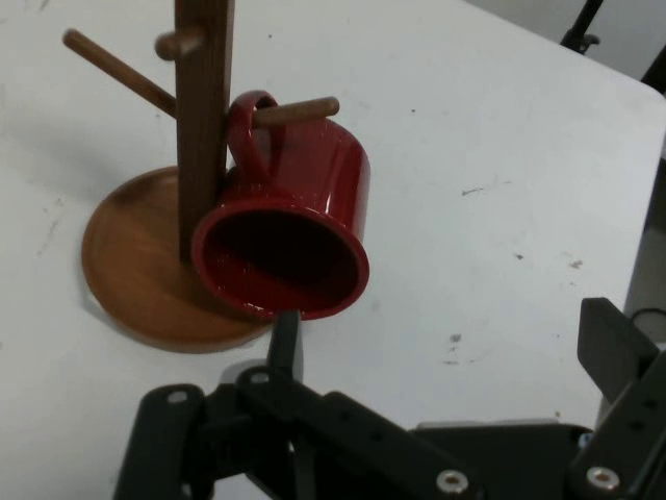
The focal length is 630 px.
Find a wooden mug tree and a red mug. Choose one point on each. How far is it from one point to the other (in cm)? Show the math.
Wooden mug tree: at (142, 278), depth ≈ 40.1 cm
Red mug: at (278, 247), depth ≈ 39.6 cm
Offset across the image ≈ 8.9 cm
Depth offset = 40.1 − 39.6 = 0.5 cm
Straight-line distance = √(offset across the image² + depth offset²) = √(8.9² + 0.5²) = 8.9 cm
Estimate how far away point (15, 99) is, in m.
0.481
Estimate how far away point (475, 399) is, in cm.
42.0
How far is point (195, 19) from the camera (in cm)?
26.3
